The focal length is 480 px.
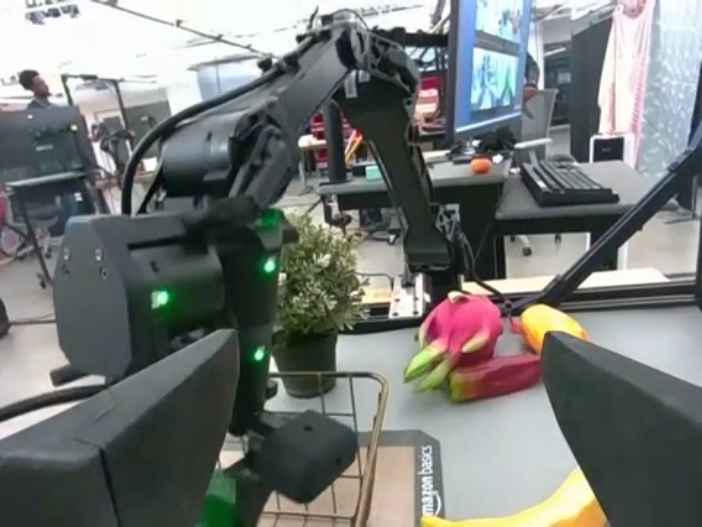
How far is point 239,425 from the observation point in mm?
296

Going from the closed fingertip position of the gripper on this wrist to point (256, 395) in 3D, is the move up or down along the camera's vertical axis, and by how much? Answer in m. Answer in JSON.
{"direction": "down", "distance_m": 0.064}

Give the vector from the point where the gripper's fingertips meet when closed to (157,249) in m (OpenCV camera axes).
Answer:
(-0.102, -0.027, 0.117)

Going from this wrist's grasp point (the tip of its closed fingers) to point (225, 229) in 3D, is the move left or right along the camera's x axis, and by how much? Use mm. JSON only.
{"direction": "left", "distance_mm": 77}

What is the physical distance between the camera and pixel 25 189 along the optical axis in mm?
3592

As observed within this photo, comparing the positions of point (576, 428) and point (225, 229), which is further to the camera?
point (225, 229)

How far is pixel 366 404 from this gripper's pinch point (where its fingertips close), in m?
0.450

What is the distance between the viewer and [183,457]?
0.257ft

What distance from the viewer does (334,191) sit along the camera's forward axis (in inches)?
46.37

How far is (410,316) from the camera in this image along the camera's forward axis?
0.703 metres

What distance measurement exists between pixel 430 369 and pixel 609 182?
2.751 ft

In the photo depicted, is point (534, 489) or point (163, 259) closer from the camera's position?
point (163, 259)

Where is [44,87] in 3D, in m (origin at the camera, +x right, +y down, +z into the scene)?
(-2.821, -1.621, 4.326)

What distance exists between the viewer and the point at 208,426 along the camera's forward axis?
0.088m

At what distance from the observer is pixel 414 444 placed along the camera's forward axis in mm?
463

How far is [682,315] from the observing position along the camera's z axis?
24.34 inches

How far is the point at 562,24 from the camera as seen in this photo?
14.005ft

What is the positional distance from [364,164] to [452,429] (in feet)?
2.876

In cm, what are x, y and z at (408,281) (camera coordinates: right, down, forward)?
(9.9, 3.2, 81.8)

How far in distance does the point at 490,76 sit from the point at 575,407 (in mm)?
1148

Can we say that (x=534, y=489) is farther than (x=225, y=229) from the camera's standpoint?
Yes

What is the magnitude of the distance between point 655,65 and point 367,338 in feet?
11.962

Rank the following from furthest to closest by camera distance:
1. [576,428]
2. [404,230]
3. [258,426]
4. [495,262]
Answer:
1. [495,262]
2. [404,230]
3. [258,426]
4. [576,428]

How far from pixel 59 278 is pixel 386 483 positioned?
1.051 ft

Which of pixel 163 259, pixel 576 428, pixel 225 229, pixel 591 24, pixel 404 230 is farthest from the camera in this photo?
pixel 591 24

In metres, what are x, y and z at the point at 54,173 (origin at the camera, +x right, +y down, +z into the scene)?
(-2.312, -0.701, 3.669)

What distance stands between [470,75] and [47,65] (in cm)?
471.7
